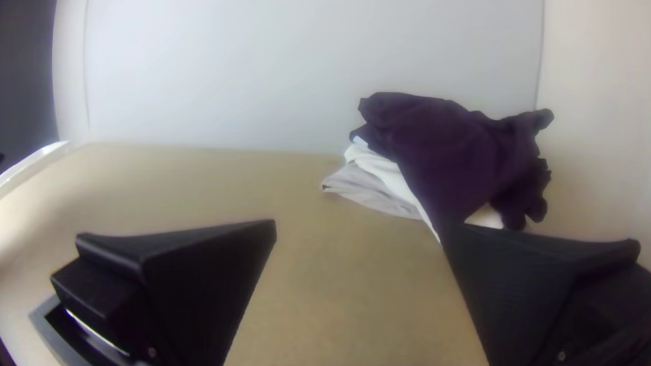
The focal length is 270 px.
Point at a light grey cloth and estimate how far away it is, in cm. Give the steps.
Position in the image: (353, 182)
Endpoints: (369, 207), (379, 179)
Apparent size = √((379 − 369)² + (207 − 179)²) = 30 px
Physical size ≈ 4.3 cm
Depth = focal length × physical size ÷ apparent size = 270 × 4.3 ÷ 30 = 38.7 cm
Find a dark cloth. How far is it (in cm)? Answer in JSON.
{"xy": [465, 155], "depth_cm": 32.3}
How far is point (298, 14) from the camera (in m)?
0.630
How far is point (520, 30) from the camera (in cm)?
62.1
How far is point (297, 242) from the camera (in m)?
0.299
